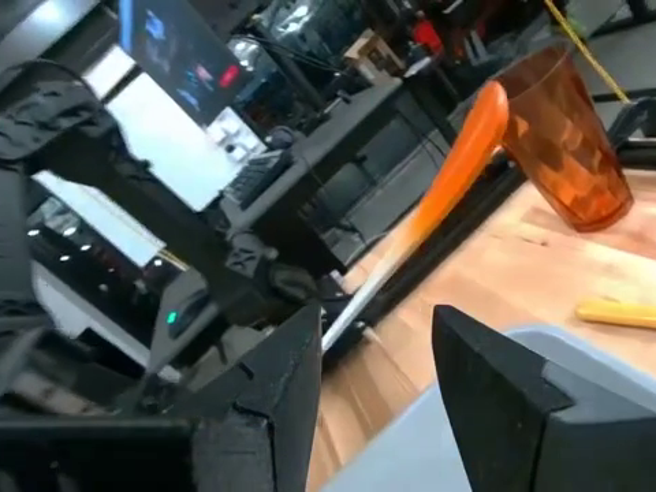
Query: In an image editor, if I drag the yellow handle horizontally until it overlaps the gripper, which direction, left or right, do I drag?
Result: Left
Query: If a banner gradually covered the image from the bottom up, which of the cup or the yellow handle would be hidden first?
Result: The yellow handle
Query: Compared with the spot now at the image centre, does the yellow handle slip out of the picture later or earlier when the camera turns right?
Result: Later
